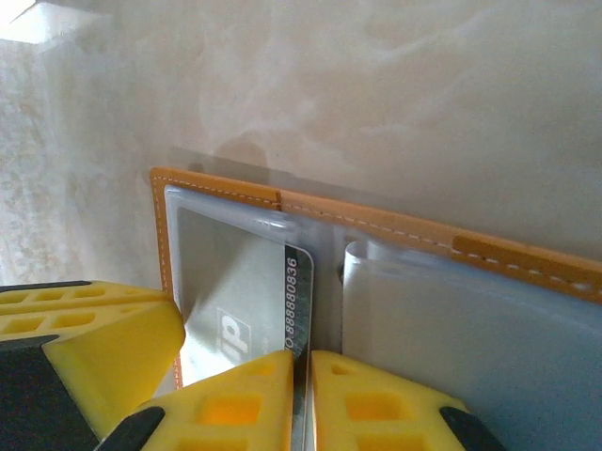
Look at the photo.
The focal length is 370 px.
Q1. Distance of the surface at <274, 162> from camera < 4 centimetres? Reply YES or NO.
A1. NO.

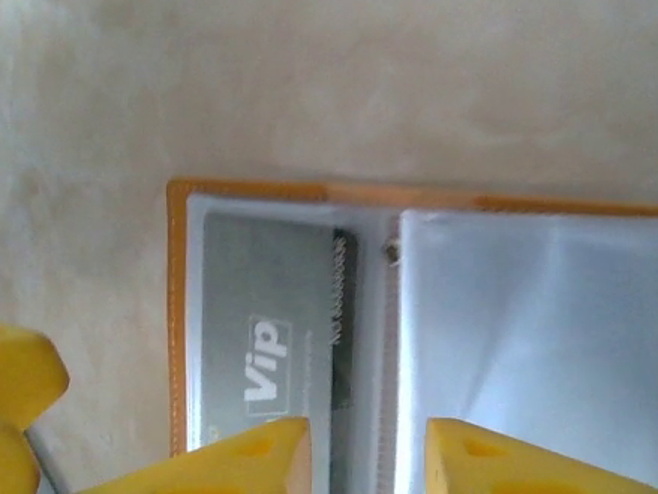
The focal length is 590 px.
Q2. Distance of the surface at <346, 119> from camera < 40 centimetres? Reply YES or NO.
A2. YES.

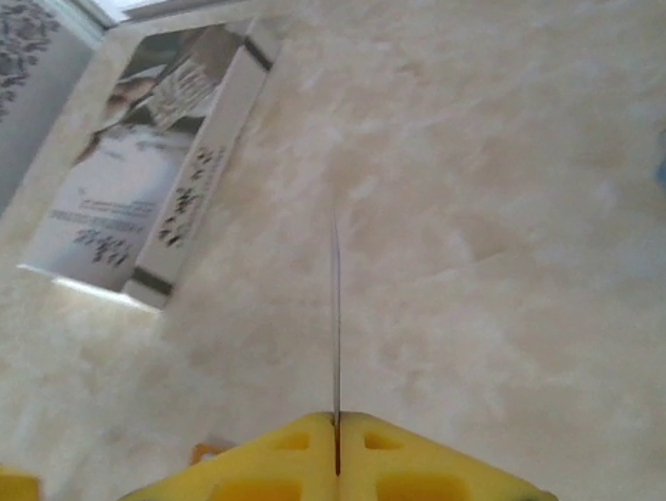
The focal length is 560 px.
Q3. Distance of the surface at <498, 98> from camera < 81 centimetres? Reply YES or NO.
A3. YES.

